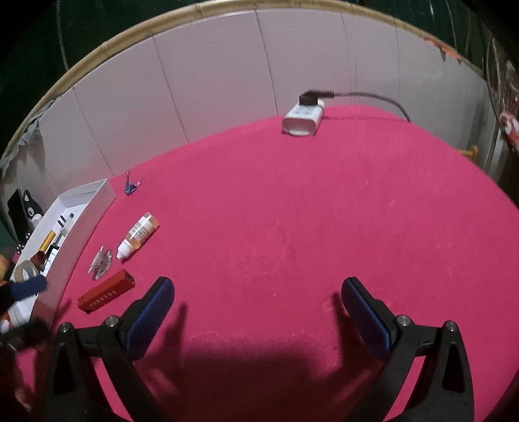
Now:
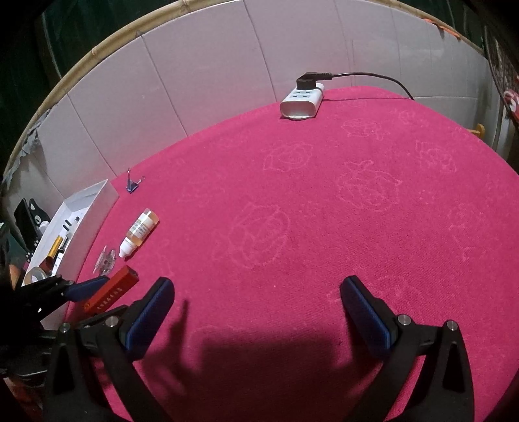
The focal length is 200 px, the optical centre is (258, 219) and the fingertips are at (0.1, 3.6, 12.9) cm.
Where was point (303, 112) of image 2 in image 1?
[304, 129]
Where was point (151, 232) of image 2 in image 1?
[150, 236]
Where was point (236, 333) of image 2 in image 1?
[236, 338]
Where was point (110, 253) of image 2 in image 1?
[106, 253]
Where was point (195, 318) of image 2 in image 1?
[195, 323]
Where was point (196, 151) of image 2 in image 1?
[197, 159]
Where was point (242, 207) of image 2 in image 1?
[244, 219]
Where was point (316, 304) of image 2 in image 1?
[313, 313]
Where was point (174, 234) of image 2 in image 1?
[174, 240]
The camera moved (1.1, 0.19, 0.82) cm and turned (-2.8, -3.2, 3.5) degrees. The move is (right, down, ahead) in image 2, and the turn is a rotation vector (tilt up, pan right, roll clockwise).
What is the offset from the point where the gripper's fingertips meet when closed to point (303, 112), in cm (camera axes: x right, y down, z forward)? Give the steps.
In image 1: (304, 129)
Lens distortion: too large to triangulate
Depth ≈ 26.5 cm
Right of the camera ≈ 6.9 cm
Down from the camera ≈ -16.1 cm
Offset = (right, down, depth) - fingertips = (6.9, -16.1, 26.5) - (0.1, 3.6, 12.9) = (6.8, -19.7, 13.6) cm
Would closing now pinch that exact spot? no
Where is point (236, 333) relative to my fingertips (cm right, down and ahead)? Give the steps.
In image 1: (236, 338)
Lens distortion: too large to triangulate
Depth ≈ 11.1 cm
Right of the camera ≈ -1.4 cm
Down from the camera ≈ 7.2 cm
Offset = (right, down, depth) - fingertips = (-1.4, 7.2, 11.1) - (0.1, 3.6, 12.9) = (-1.5, 3.6, -1.8) cm
Would closing now pinch that exact spot? no
